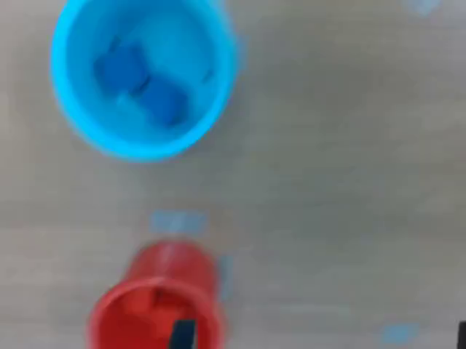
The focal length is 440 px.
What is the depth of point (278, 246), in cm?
37.0
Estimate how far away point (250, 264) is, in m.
0.376
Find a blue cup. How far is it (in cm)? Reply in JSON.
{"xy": [185, 36], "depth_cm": 30.5}
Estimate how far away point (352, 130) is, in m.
0.335
